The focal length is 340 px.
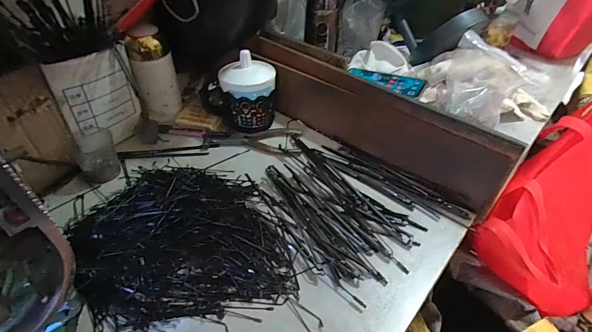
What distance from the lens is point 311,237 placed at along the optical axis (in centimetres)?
43.7

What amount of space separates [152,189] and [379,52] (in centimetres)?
55.3

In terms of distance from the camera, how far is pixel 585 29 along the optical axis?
814 millimetres

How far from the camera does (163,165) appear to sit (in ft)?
1.79

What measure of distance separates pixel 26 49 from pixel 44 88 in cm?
5.5

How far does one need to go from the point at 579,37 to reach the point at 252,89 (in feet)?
2.71

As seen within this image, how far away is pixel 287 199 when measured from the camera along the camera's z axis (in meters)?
0.49

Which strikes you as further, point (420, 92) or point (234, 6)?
point (420, 92)

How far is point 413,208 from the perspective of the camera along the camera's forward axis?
0.48 m

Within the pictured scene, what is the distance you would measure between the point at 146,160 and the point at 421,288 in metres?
0.45

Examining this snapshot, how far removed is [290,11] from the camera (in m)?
0.79

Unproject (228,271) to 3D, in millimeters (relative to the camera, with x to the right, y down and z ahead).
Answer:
(-79, 124, 397)

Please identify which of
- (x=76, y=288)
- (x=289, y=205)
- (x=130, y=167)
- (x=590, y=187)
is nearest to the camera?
(x=76, y=288)

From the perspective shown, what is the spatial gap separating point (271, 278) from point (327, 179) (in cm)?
17.2

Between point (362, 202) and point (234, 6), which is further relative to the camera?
point (234, 6)

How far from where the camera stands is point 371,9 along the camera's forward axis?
30.15 inches

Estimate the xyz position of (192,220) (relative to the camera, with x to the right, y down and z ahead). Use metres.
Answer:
(-0.134, 0.071, 0.442)

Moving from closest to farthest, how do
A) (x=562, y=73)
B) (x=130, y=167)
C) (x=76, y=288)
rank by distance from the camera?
(x=76, y=288)
(x=130, y=167)
(x=562, y=73)

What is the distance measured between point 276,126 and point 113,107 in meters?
0.28

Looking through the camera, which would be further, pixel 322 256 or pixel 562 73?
pixel 562 73

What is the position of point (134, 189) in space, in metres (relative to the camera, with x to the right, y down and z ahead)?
(-0.237, 0.035, 0.499)

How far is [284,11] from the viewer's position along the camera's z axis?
2.729ft

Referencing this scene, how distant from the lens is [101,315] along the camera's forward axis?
36.3cm
